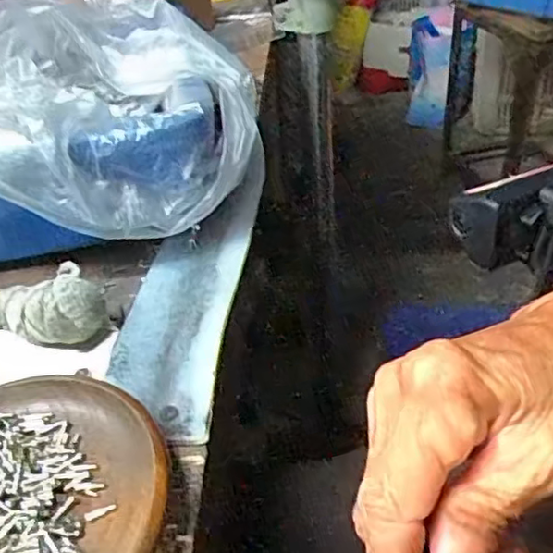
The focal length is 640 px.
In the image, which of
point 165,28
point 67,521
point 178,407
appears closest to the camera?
point 67,521

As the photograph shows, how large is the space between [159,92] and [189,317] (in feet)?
0.526

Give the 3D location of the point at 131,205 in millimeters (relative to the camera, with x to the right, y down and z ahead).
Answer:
(-77, -37, 335)

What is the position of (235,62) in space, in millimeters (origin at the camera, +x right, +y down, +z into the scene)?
(-24, -127, 376)

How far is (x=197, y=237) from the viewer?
367mm

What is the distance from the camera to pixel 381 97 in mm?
2149

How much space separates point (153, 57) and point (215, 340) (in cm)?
20.8

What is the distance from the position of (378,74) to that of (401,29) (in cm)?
18.4

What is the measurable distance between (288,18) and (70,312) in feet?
1.616

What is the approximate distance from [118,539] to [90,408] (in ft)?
0.183

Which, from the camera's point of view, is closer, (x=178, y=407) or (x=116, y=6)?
(x=178, y=407)

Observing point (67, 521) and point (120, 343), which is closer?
point (67, 521)

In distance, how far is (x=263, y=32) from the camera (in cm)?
71.3

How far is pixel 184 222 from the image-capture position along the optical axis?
0.346m

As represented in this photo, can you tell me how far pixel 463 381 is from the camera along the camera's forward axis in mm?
188

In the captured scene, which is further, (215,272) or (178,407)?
(215,272)

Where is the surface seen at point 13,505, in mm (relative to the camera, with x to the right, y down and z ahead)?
(-95, 83, 229)

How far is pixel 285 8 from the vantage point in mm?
671

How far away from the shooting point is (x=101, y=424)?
24.5 centimetres

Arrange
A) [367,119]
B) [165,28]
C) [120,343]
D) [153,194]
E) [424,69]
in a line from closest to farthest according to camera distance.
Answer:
[120,343] → [153,194] → [165,28] → [424,69] → [367,119]

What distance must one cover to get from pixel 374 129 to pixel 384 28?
34.0 centimetres

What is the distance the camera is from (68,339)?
0.986 ft

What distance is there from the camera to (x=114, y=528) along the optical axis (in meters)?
0.217
